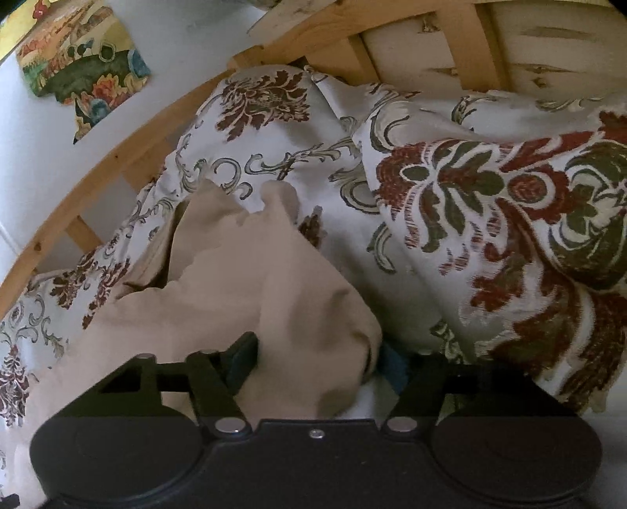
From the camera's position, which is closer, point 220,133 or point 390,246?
point 390,246

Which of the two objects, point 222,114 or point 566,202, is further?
point 222,114

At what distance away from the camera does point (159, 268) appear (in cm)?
28.2

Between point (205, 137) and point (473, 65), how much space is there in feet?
1.205

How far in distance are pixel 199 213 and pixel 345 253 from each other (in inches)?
7.31

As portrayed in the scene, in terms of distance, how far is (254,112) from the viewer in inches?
13.83

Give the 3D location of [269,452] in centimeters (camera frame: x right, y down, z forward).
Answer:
(-0.9, 3.5, 4.8)

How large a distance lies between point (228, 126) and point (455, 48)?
1.004ft

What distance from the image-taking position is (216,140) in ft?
1.207

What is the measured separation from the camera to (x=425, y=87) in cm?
28.9

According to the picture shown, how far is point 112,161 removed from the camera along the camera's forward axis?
0.468 meters

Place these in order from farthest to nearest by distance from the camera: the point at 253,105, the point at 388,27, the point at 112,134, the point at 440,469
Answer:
the point at 112,134 > the point at 253,105 > the point at 388,27 > the point at 440,469

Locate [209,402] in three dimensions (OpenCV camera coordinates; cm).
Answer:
(-2.6, 3.2, 6.2)

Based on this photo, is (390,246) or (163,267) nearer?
(390,246)

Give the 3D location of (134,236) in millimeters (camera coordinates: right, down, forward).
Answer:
(-299, -54, 405)

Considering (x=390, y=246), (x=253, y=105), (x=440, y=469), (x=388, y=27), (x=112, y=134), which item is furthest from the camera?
(x=112, y=134)

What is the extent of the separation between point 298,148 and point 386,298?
228 millimetres

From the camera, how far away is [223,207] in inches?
11.22

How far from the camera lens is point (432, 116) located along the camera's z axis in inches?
5.97

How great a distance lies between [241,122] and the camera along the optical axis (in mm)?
352

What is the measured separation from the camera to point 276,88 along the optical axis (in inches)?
14.74

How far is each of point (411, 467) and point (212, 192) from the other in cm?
31.1

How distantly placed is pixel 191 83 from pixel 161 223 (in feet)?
1.315
